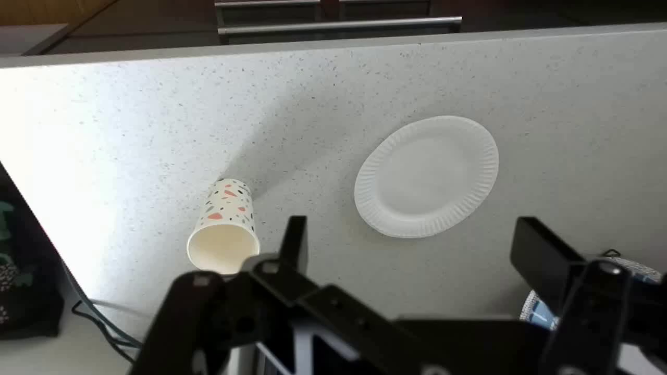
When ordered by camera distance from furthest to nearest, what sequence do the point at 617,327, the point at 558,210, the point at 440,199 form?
the point at 558,210 → the point at 440,199 → the point at 617,327

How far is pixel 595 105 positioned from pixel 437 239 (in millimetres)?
322

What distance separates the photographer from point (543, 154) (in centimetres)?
61.6

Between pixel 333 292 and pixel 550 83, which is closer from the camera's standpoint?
pixel 333 292

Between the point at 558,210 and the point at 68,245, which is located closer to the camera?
the point at 68,245

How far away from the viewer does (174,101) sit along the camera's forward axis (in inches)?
18.54

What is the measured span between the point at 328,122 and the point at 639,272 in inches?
28.35

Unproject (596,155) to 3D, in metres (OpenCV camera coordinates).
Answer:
(0.431, -0.056, 0.634)

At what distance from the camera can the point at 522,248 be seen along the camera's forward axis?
0.500 feet

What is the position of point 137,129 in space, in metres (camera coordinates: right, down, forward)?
(-0.254, -0.076, 0.487)

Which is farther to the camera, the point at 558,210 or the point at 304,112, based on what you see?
the point at 558,210

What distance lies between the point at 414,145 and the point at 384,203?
0.11 m

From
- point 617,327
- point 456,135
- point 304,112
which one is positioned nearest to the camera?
point 617,327

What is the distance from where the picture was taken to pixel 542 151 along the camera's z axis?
61.1cm

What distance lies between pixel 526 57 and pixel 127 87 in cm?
50.5

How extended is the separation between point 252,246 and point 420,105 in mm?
300

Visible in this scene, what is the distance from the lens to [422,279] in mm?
759

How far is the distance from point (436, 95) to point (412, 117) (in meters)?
0.04

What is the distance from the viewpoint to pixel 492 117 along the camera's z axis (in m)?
0.56

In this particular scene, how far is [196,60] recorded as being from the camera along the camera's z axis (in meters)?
0.45

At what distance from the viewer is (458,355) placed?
0.08 meters

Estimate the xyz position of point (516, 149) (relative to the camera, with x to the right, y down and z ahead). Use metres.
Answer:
(0.282, -0.063, 0.600)

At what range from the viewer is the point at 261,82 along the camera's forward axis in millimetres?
472
